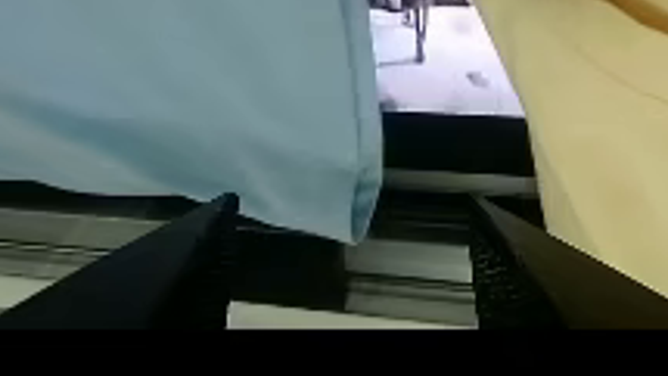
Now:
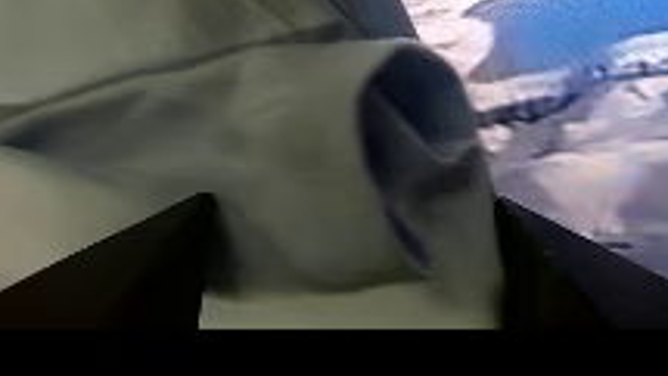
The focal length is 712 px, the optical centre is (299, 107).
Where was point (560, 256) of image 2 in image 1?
on the gripper
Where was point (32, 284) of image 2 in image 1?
on the gripper
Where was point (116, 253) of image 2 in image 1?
on the gripper
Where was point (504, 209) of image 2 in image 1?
on the gripper
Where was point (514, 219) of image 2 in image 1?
on the gripper
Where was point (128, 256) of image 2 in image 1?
on the gripper
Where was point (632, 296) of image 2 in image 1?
on the gripper
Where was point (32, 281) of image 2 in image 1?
on the gripper
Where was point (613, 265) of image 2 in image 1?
on the gripper
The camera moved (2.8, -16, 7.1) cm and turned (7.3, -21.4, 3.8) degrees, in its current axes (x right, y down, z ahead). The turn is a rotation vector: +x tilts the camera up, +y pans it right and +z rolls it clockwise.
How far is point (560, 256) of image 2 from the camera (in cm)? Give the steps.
Match in image 1: it moves with the camera, so can't triangulate
Depth ≈ 12.9 cm
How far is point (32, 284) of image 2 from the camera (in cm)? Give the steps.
Match in image 1: it moves with the camera, so can't triangulate
Depth ≈ 11.3 cm
